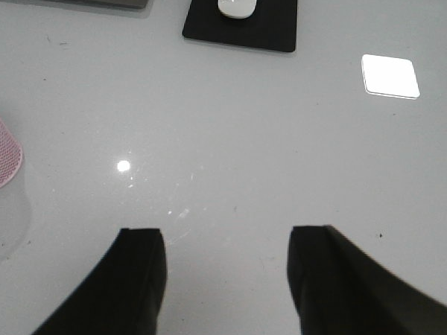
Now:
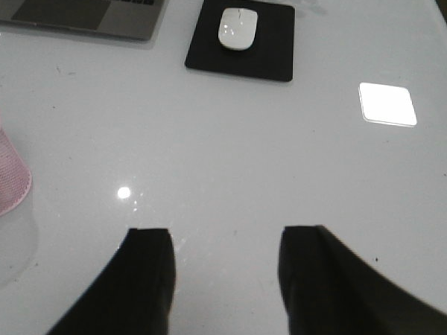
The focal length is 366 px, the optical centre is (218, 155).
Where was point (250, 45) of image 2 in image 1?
[251, 13]
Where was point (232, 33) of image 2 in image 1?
[232, 0]
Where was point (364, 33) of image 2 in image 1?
[371, 1]
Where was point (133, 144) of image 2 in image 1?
[128, 118]
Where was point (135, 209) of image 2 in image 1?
[131, 185]
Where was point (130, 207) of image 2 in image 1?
[126, 183]
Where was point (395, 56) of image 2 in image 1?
[403, 26]
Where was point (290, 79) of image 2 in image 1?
[294, 50]
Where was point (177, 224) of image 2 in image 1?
[175, 201]
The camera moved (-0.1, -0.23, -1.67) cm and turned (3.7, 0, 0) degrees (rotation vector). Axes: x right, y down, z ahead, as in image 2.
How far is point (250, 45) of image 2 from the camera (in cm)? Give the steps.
Match in image 1: (251, 13)
Lens distortion: small
With the camera's turn undone = (251, 13) rotated by (-3.7, 0, 0) degrees = (250, 40)
Parallax in y = 40 - 45 = -5 px, too small to triangulate
Estimated depth: about 57.4 cm
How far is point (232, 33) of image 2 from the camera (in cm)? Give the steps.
Match in image 1: (232, 0)
Lens distortion: small
With the camera's turn undone = (232, 0) rotated by (-3.7, 0, 0) degrees = (232, 27)
Parallax in y = 27 - 33 = -6 px, too small to triangulate
Estimated depth: about 58.2 cm
